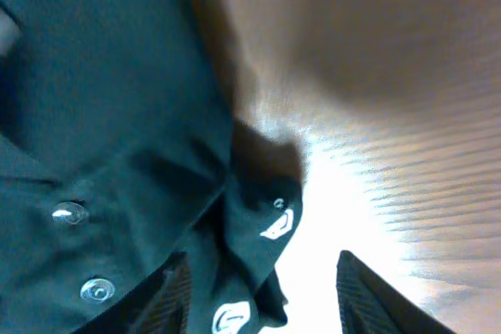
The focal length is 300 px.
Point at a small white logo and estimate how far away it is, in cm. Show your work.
Location: (281, 226)
Edges: (269, 237), (292, 215)
Size in pixels = √((292 - 269)² + (237 - 215)²) = 32 px
True size ≈ 1.6 cm
Depth = focal length · true size / size in pixels = 300 · 1.6 / 32 = 15.0 cm
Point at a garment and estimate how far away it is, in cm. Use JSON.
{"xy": [112, 194], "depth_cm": 13.3}
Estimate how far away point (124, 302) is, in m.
0.063
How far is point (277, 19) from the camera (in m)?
0.147
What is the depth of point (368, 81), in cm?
14.6
